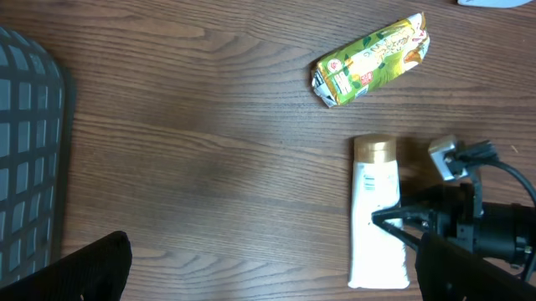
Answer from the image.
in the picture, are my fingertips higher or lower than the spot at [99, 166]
lower
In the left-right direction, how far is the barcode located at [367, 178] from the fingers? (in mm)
120 mm to the right
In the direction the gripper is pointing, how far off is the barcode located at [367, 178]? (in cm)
21.4 cm
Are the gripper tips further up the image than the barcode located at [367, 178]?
no
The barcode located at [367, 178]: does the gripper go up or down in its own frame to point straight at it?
down
